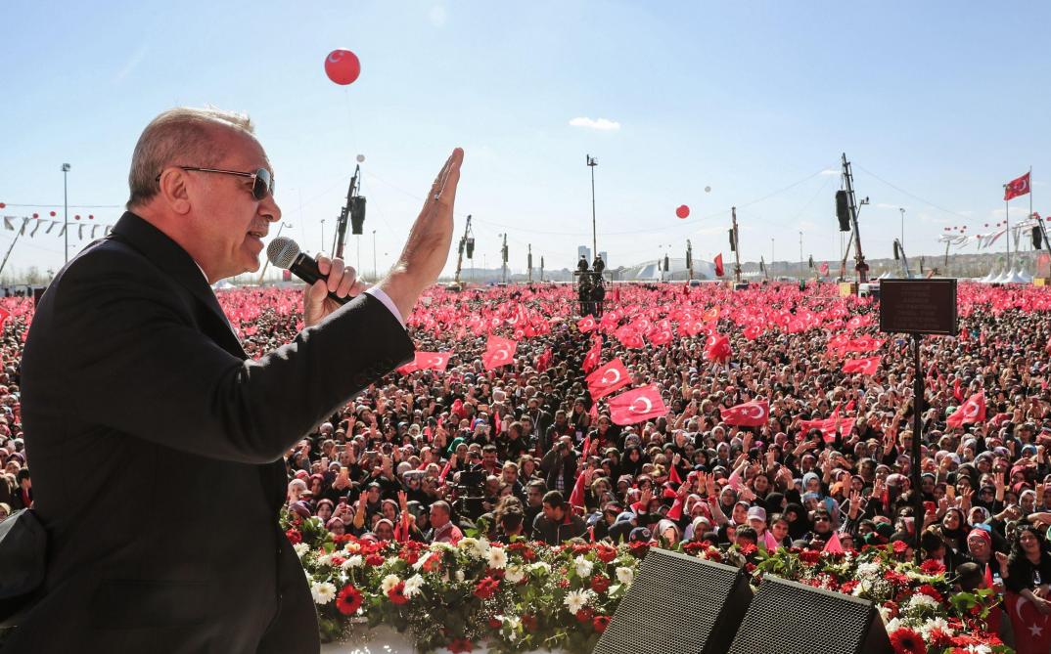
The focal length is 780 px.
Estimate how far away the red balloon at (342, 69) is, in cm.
607.6
